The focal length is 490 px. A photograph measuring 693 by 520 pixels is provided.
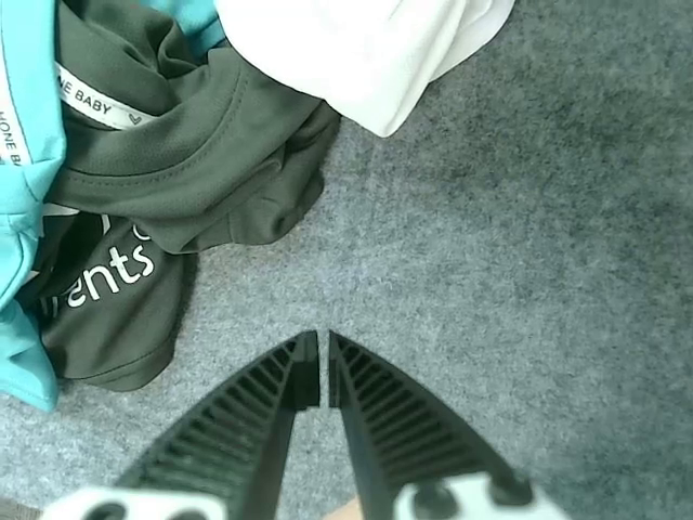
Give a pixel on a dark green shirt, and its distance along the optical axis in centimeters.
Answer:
(185, 163), 19.8 centimeters

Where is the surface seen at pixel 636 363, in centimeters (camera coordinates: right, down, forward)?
(13.9, 4.9, 23.4)

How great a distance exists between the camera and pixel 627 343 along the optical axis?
233mm

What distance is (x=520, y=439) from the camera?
24.2 centimetres

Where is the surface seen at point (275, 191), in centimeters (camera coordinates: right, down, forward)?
(-3.0, -3.0, 21.1)

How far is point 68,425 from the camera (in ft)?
0.883

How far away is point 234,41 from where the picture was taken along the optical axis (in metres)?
0.182

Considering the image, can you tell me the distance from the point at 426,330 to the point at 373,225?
0.058 meters

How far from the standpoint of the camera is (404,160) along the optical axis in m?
0.227

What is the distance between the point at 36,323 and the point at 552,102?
25.1cm

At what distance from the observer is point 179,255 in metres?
0.226

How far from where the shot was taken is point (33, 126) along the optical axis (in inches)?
6.83

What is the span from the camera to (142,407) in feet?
0.865

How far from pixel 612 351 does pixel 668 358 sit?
26 millimetres

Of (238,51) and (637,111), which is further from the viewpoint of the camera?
(637,111)

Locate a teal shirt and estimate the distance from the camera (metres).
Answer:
(22, 120), 0.173 metres

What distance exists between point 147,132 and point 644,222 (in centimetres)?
21.7

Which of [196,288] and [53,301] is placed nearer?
[53,301]

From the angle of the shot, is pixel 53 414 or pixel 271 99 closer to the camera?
pixel 271 99
